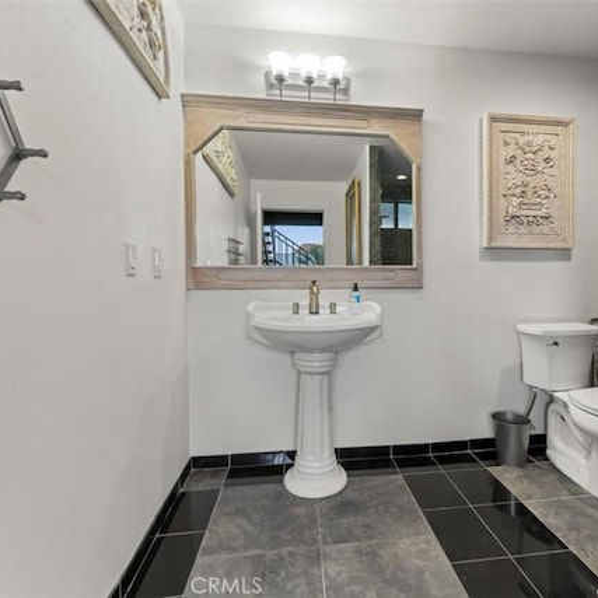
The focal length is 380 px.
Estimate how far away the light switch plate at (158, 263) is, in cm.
156.1
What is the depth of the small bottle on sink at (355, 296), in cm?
203.5
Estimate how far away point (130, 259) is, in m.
1.30
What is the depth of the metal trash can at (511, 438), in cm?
208.6
